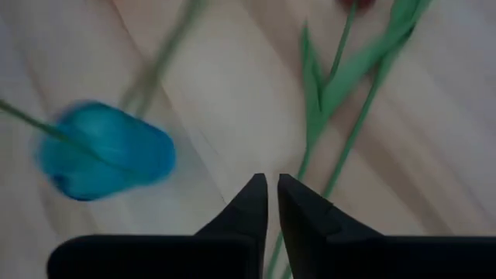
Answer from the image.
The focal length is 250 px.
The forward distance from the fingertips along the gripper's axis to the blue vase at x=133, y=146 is 2.9 inches.
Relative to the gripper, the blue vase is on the left.
